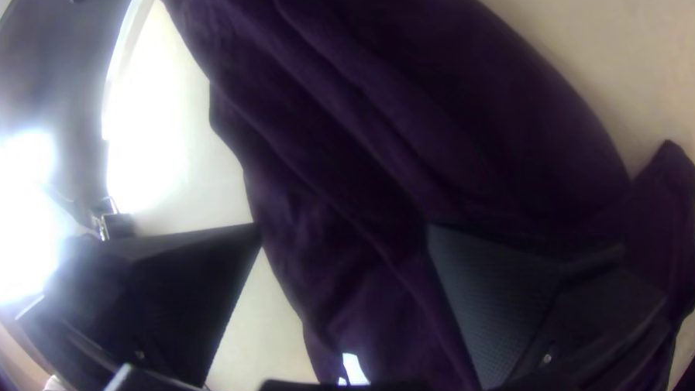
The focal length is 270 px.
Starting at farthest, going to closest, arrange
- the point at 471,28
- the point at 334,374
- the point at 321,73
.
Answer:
the point at 334,374 > the point at 321,73 > the point at 471,28

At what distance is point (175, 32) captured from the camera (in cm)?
23.8

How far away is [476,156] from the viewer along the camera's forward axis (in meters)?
0.09

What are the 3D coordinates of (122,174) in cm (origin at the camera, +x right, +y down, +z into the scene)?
(-42.7, -2.3, 37.2)

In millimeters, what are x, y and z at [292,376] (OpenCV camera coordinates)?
(-46, 159, 188)

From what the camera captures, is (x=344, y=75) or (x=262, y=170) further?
(x=262, y=170)

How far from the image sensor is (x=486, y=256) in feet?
0.22

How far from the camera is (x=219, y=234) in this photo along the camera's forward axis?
0.08 metres

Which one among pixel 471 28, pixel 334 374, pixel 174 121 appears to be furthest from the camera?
pixel 174 121

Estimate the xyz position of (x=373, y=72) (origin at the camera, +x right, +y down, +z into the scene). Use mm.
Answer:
(11, -50, 100)

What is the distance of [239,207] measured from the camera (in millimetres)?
188

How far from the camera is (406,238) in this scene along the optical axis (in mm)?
111

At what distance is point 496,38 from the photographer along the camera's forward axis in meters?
0.08

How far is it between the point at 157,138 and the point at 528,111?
35.6cm

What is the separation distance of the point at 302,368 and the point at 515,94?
228 millimetres

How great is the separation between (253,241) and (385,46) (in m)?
0.10

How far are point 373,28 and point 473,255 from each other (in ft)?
0.33

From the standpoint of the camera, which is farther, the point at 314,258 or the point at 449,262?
the point at 314,258

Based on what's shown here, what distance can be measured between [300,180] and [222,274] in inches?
2.70

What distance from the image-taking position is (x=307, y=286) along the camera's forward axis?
13.5cm

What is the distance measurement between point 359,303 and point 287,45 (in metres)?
0.14

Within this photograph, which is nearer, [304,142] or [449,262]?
[449,262]

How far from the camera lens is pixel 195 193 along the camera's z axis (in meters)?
0.22
